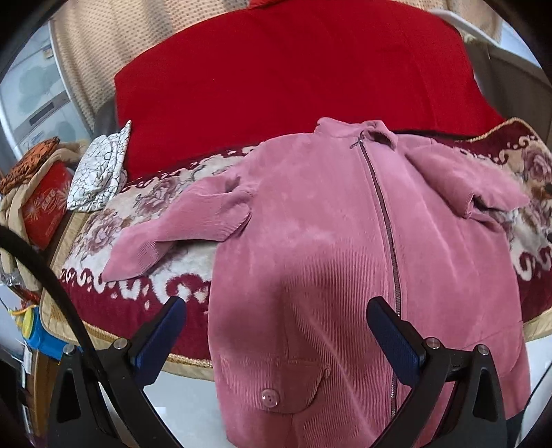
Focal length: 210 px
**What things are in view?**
A pink zip-up garment, a sofa with a red back and patterned covers, some patterned fabrics at the left, and two black gripper fingers.

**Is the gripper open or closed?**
The gripper is open, with a wide gap between its black fingers.

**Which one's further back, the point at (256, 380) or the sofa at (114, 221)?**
The sofa at (114, 221)

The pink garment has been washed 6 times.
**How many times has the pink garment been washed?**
6 times

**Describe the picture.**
A faded pink long-sleeved garment with a dark zip lies spread out over a red and floral-patterned sofa, with two black gripper fingers in front of it.

